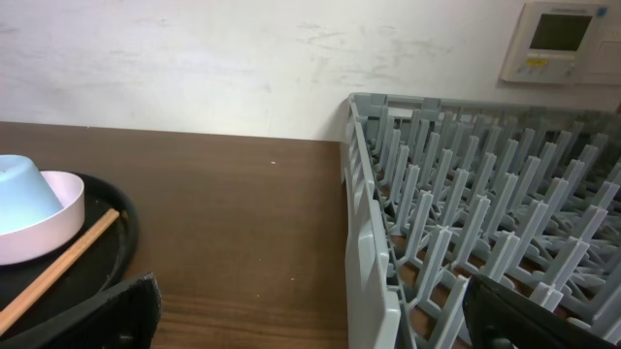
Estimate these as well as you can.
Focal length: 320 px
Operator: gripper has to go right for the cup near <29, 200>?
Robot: no
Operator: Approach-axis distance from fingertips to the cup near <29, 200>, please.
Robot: 18.8 cm
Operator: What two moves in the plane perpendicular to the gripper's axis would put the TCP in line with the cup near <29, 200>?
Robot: 26.9 cm left, 7.7 cm down
